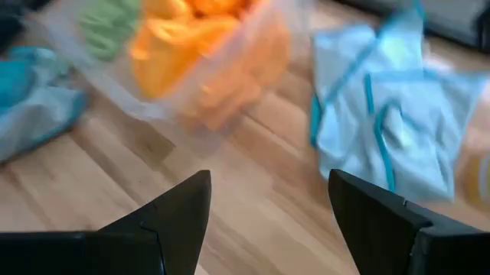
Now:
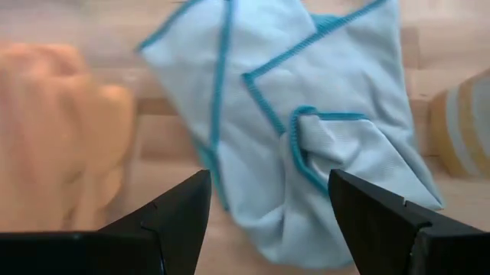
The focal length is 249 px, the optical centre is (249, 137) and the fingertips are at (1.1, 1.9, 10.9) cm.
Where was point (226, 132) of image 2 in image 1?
[337, 99]
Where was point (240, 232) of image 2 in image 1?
[314, 152]
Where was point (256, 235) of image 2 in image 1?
[324, 158]
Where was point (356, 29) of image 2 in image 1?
[450, 88]
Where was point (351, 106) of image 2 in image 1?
[421, 123]
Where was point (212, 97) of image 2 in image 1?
[341, 76]
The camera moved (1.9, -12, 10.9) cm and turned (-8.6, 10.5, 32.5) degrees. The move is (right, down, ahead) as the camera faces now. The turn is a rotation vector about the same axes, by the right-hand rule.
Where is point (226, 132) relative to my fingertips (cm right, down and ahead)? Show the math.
In image 1: (337, 99)
Lens distortion: small
Corrected for the turn = (337, 99) rotated by (8.6, -10.5, -32.5) degrees = (249, 34)
Parallax in y = 34 - 132 = -98 px
Pixels from centre = 34 - 137 = -103 px
Depth = (focal length · move down - pixels from centre · move ahead) / parallax = (249 · (-12) - (-103) · 10.9) / (-98) = (-2988 - (-1122.7)) / (-98) = -1865.3 / (-98) = 19.0 cm
Right of the camera = (x - centre x) · depth / focal length = (226 - 249) · 19.0 / 249 = -1.8 cm
Down from the camera = (y - centre y) · depth / focal length = (132 - 137) · 19.0 / 249 = -0.4 cm
Offset = (right, down, depth) - fingertips = (-1.8, -0.4, 19.0) - (1.1, 1.9, 10.9) = (-2.9, -2.3, 8.1) cm
Is that point where the fingertips would close? no
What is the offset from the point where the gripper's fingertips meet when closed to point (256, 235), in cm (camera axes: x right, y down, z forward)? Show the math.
In image 1: (324, 158)
Lens distortion: small
Corrected for the turn = (324, 158) rotated by (8.6, -10.5, -32.5) degrees = (268, 92)
Parallax in y = 92 - 235 = -143 px
Pixels from centre = 92 - 137 = -45 px
Depth = (focal length · move down - pixels from centre · move ahead) / parallax = (249 · (-12) - (-45) · 10.9) / (-143) = (-2988 - (-490.5)) / (-143) = -2497.5 / (-143) = 17.5 cm
Right of the camera = (x - centre x) · depth / focal length = (256 - 249) · 17.5 / 249 = 0.5 cm
Down from the camera = (y - centre y) · depth / focal length = (235 - 137) · 17.5 / 249 = 6.9 cm
Offset = (right, down, depth) - fingertips = (0.5, 6.9, 17.5) - (1.1, 1.9, 10.9) = (-0.6, 5.0, 6.6) cm
Is that point where the fingertips would close? no
